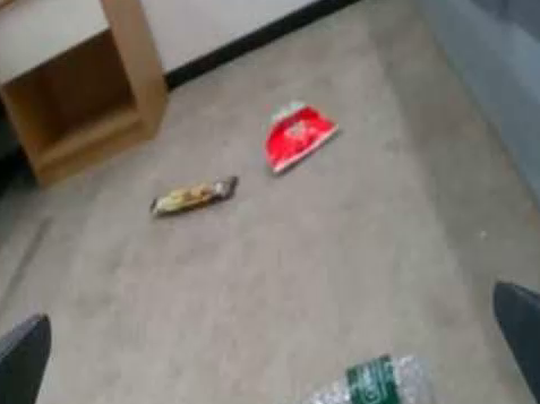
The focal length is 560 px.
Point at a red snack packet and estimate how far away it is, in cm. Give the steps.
Pixel: (303, 129)
Edges: (266, 151), (320, 115)
Size in the image = √((320 − 266)² + (151 − 115)²) = 65 px
True size ≈ 13.8 cm
Depth = focal length × true size ÷ size in the image = 560 × 13.8 ÷ 65 = 118.9 cm
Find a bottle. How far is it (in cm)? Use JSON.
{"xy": [383, 392], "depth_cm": 62.2}
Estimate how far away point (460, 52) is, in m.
0.979
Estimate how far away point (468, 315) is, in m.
0.722
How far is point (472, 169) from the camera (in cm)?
93.6
